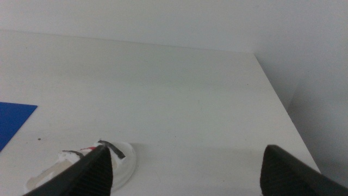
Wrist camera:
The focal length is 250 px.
How much do the fingers need to go left or right to get in line with the sneaker at (120, 164)?
[1] 0.067 m right [2] 0.067 m left

[2]

Along the approach axis only, how far from the fingertips to the sneaker at (120, 164)?
[1] 0.141 m [2] 0.097 m

[1]

